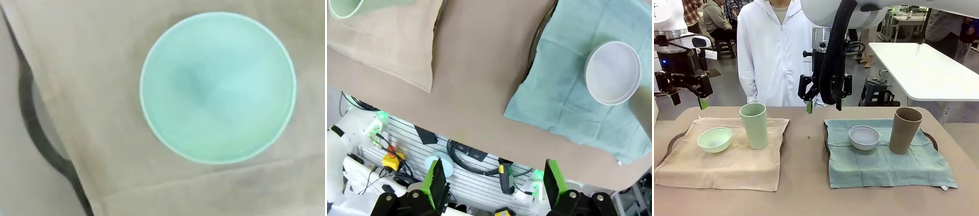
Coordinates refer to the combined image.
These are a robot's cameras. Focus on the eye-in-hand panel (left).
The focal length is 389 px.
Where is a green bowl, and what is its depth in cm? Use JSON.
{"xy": [217, 89], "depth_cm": 30.9}
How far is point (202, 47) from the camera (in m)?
0.300
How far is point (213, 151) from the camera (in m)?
0.310
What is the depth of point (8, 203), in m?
0.359
